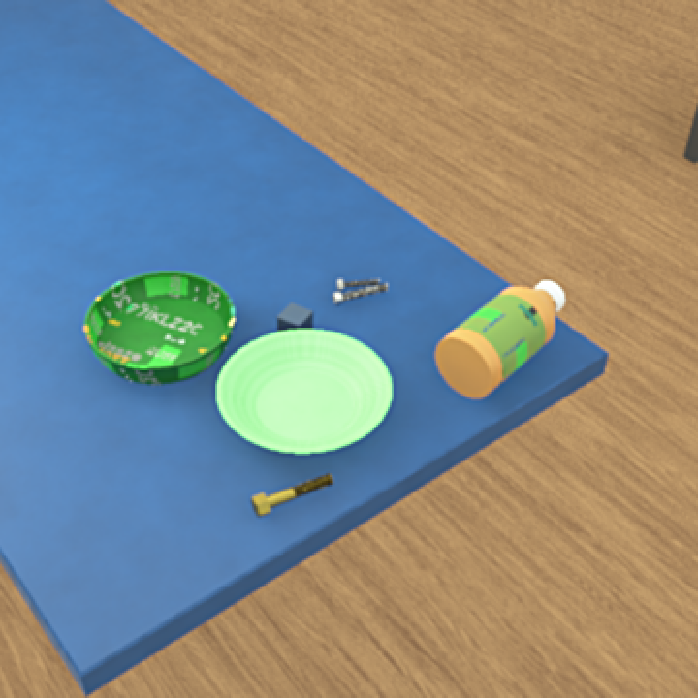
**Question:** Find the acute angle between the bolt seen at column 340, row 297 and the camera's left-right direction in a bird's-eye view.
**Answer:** about 22°

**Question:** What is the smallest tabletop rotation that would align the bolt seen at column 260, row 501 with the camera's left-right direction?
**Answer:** about 27°

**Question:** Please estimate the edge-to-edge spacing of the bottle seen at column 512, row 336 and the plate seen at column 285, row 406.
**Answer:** about 4.6 centimeters

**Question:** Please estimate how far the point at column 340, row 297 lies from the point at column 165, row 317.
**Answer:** about 16.7 centimeters

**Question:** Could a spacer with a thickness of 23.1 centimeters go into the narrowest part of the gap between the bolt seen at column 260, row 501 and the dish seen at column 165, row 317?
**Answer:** no

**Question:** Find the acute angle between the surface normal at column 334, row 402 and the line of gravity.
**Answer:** about 0°

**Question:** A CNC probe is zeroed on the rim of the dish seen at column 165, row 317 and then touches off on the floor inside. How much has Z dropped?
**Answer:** about 2.4 centimeters

